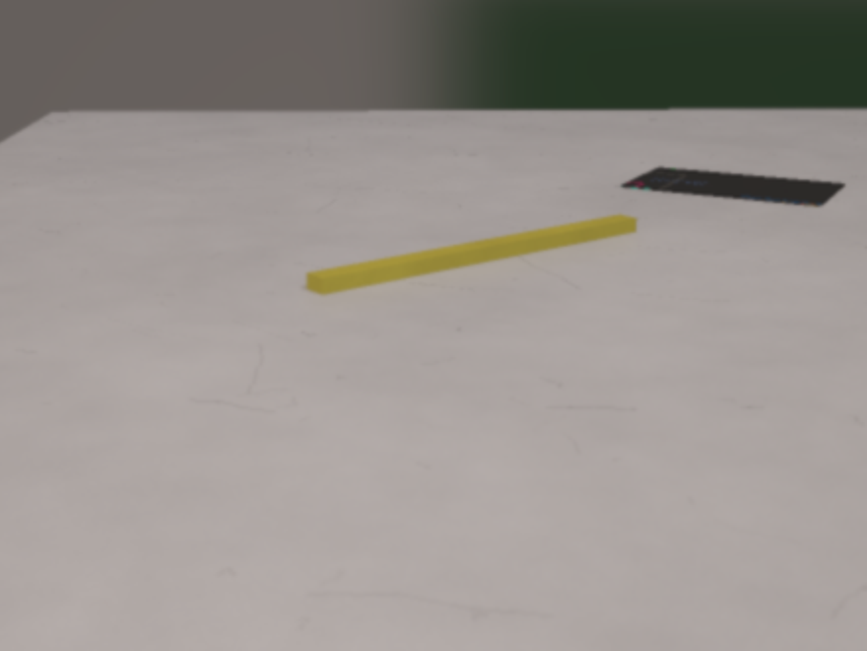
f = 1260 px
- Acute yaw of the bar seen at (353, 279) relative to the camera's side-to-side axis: 39 deg
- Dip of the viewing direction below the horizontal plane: 17 deg
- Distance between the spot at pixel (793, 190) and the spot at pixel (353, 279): 9.3 in
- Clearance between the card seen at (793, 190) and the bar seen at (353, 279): 3.0 in
